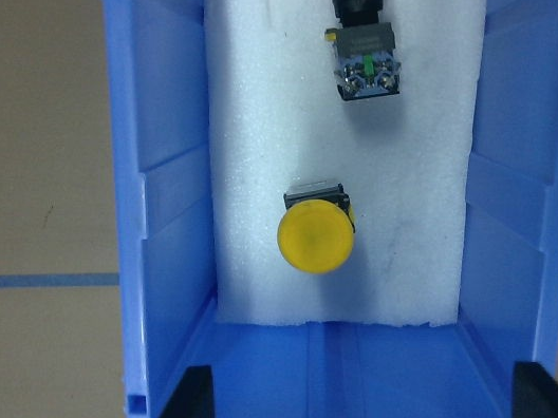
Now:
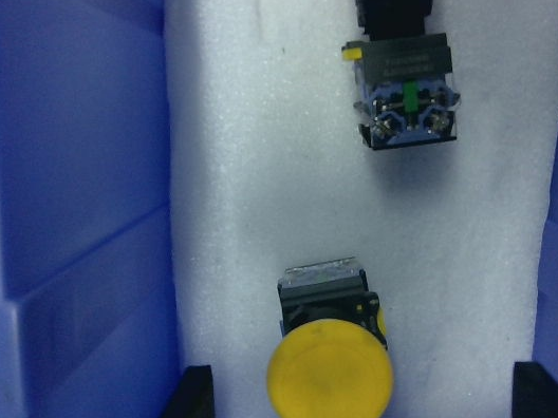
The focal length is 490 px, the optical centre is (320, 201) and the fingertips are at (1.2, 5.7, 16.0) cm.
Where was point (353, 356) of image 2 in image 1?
[329, 221]
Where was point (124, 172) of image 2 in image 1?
[184, 116]
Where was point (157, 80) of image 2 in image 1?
[201, 56]
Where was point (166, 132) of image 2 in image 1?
[206, 92]
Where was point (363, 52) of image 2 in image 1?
[336, 35]
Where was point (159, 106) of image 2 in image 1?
[202, 73]
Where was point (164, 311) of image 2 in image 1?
[206, 216]
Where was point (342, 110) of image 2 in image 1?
[326, 75]
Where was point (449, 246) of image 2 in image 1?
[402, 171]
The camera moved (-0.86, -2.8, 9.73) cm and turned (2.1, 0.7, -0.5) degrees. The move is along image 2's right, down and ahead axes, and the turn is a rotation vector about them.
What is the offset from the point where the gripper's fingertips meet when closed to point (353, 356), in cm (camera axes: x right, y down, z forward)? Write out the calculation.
Same point in image 1: (329, 221)
Lens distortion: small
Corrected for the turn = (329, 221) rotated by (-2.1, -0.7, 0.5) degrees = (323, 239)
Disparity in y = 239 - 356 = -117 px
Pixels from centre = 239 - 201 = 38 px
Depth = (focal length × move down - pixels from centre × move ahead) / disparity = (490 × (-2.8) - 38 × 9.73) / (-117) = (-1372 - 369.74) / (-117) = -1741.74 / (-117) = 14.9 cm
Right of the camera = (x - centre x) × depth / focal length = (353 - 320) × 14.9 / 490 = 1.0 cm
Down from the camera = (y - centre y) × depth / focal length = (356 - 201) × 14.9 / 490 = 4.7 cm
Offset = (right, down, depth) - fingertips = (1.0, 4.7, 14.9) - (1.2, 5.7, 16.0) = (-0.2, -1.0, -1.1) cm
Between the fingers? maybe
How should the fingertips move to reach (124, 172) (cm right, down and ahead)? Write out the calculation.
Same point in image 1: (184, 116)
Lens distortion: small
Corrected for the turn = (184, 116) rotated by (-2.1, -0.7, 0.5) degrees = (179, 133)
Disparity in x = 179 - 124 = 55 px
Pixels from centre = 179 - 320 = -141 px
Depth = (focal length × move right - pixels from centre × move ahead) / disparity = (490 × (-0.86) - (-141) × 9.73) / 55 = (-421.4 - (-1371.93)) / 55 = 950.53 / 55 = 17.3 cm
Right of the camera = (x - centre x) × depth / focal length = (124 - 320) × 17.3 / 490 = -6.9 cm
Down from the camera = (y - centre y) × depth / focal length = (172 - 201) × 17.3 / 490 = -1.0 cm
Offset = (right, down, depth) - fingertips = (-6.9, -1.0, 17.3) - (1.2, 5.7, 16.0) = (-8.1, -6.7, 1.3) cm
Between the fingers? no
